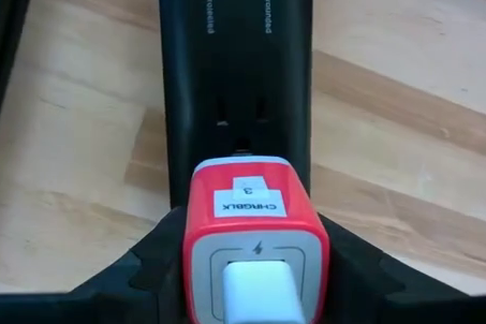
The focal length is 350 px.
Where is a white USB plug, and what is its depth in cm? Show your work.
Location: (262, 300)
Edges: (225, 307), (301, 305)
Span in pixels = √((301 - 225)² + (307 - 305)²) = 76 px
Real span ≈ 1.5 cm
Distance from the camera = focal length · real span / span in pixels = 350 · 1.5 / 76 = 6.9 cm
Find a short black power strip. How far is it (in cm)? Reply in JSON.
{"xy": [238, 73], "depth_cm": 9.6}
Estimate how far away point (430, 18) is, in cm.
12.3
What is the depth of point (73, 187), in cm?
13.2
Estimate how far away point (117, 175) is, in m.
0.131
